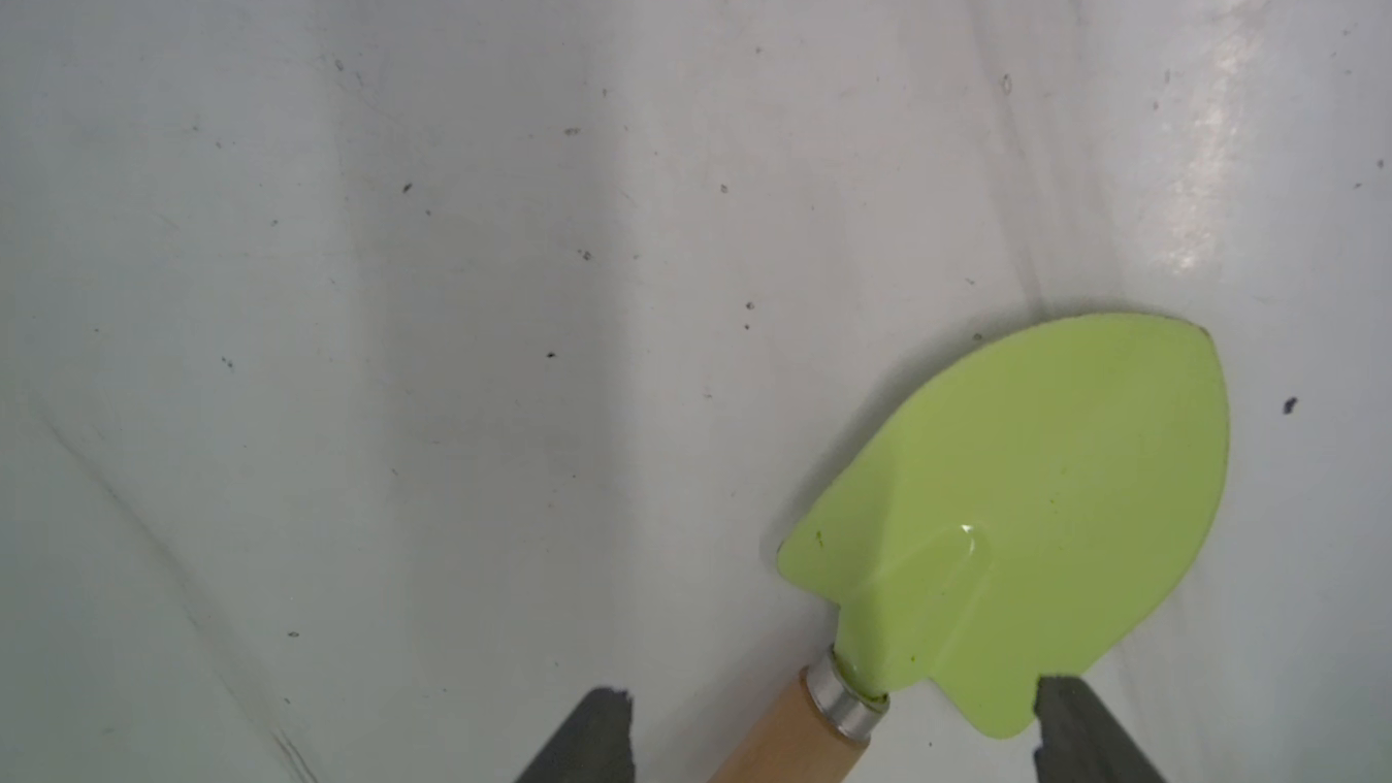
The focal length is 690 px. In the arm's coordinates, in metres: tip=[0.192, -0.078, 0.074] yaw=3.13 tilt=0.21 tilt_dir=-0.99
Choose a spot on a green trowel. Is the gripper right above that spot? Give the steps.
Green trowel: at (1005, 531)
Where the gripper would land: (824, 486)
Gap right in the image ≈ 0.039 m
Gap up in the image ≈ -0.009 m
Image right, in the arm's axes = (cos(yaw), sin(yaw)) = (cos(3.13), sin(3.13)) = (-1.000, 0.012)
Image up, in the arm's axes = (-sin(yaw), cos(yaw)) = (-0.012, -1.000)
Move = gap right × image right + gap up × image up = 0.039 × (-1.000, 0.012) + (-0.009) × (-0.012, -1.000) = (-0.039, 0.009) m
New position = tip + move = (0.192, -0.078) + (-0.039, 0.009) = (0.153, -0.069) m
Length of the move = √((-0.039)² + 0.009²) = 0.040 m
Lined up (within 0.02 m)? 0.040 ≥ 0.02, so no
